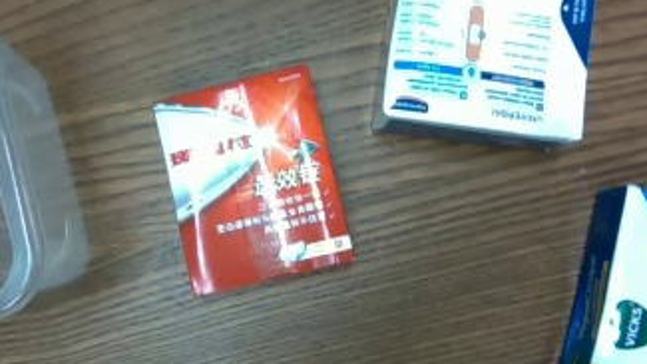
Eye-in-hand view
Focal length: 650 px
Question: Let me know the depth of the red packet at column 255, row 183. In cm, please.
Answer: Roughly 27.4 centimetres.

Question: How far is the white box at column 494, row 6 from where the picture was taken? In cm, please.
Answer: Roughly 28.2 centimetres.

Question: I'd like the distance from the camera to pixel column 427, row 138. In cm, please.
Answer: Roughly 31.1 centimetres.

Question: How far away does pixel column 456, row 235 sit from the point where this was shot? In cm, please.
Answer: Roughly 30.6 centimetres.

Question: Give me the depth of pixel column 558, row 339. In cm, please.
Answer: Roughly 30.3 centimetres.

